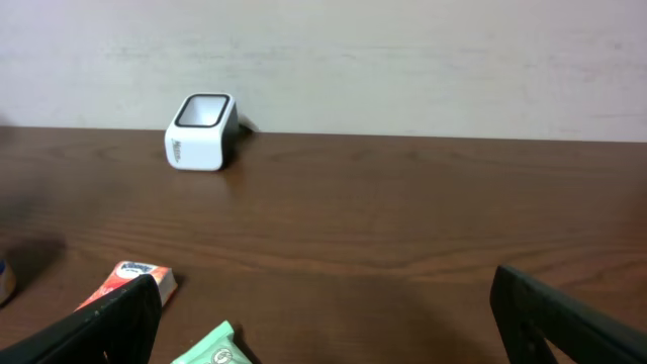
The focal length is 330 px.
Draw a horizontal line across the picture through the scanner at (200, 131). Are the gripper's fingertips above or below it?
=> Below
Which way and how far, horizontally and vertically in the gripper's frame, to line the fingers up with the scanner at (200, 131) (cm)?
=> Left 17.6 centimeters; down 6.1 centimeters
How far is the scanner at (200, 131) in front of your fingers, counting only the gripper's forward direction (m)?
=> 0.387 meters
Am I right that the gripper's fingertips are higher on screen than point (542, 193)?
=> No
